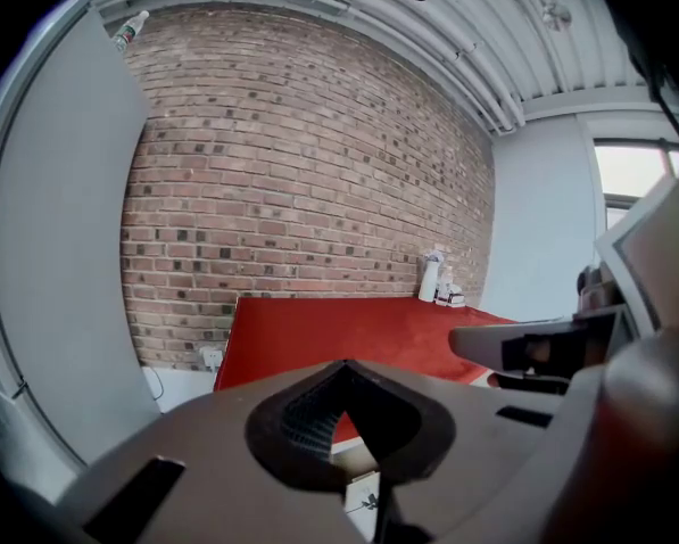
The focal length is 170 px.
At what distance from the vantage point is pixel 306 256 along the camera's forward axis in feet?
2.426

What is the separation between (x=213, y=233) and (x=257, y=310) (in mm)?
349

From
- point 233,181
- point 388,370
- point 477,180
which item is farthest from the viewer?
point 477,180

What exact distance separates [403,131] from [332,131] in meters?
0.473

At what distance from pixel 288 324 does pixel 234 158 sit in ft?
2.172

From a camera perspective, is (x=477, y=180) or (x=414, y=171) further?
(x=477, y=180)

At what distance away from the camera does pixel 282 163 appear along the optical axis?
627 millimetres

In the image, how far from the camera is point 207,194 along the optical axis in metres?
0.534

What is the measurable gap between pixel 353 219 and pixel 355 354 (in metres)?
0.618

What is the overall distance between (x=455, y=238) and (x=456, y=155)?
0.673 meters

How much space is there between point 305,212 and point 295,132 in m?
0.365

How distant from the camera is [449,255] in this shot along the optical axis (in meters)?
1.163

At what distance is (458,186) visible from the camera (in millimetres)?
1109

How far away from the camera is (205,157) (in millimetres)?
499

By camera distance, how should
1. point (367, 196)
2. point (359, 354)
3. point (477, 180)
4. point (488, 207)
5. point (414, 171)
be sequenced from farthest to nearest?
1. point (488, 207)
2. point (477, 180)
3. point (414, 171)
4. point (367, 196)
5. point (359, 354)

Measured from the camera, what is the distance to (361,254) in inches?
33.43

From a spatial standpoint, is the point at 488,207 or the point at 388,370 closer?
the point at 388,370

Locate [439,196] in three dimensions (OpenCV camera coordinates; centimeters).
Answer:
(67.8, -51.6, 102.5)

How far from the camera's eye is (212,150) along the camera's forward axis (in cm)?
50.3

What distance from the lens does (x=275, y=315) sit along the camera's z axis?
0.522m

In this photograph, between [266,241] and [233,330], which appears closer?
[233,330]

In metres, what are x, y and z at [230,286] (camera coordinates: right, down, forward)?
(-0.444, 0.057, 0.630)

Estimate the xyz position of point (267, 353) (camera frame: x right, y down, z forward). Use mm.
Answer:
(-150, 170, 324)
